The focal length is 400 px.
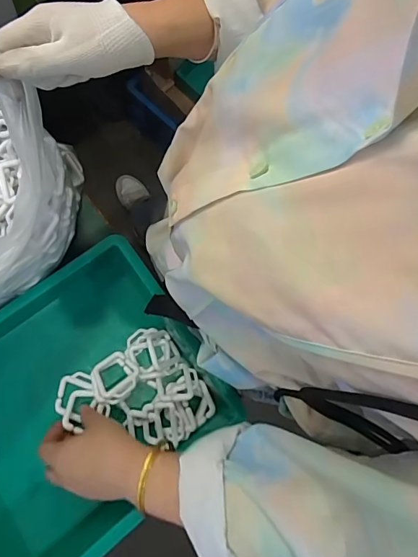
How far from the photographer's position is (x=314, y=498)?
336 mm

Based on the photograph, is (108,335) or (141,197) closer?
(108,335)

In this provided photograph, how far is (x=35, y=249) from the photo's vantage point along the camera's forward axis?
0.417 metres

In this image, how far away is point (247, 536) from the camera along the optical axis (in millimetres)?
351

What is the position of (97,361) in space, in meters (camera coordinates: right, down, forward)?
(-0.153, 0.098, 0.554)

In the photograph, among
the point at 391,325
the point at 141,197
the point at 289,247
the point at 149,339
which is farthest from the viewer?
the point at 141,197

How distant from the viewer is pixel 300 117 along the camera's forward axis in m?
0.201

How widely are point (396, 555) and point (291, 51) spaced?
0.276 metres

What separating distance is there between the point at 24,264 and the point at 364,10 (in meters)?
0.368

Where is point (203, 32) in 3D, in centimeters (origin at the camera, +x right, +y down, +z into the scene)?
(-0.5, -20.5, 29.8)

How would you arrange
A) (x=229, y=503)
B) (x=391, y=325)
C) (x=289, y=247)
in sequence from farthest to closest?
(x=229, y=503), (x=289, y=247), (x=391, y=325)

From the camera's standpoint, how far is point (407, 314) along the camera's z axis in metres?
0.173

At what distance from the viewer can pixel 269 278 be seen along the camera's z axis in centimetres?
21.4

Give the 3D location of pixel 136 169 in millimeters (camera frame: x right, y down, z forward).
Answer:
(-273, -417, 1413)

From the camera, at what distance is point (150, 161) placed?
4.685ft

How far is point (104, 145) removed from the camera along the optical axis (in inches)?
54.42

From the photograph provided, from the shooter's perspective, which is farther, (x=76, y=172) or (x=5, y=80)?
(x=76, y=172)

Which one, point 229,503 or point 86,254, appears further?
point 86,254

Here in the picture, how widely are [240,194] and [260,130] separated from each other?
37 millimetres

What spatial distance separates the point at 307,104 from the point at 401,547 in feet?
0.768

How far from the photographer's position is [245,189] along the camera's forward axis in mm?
224

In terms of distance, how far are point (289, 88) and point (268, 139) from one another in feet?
0.093

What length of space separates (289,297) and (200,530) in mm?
244
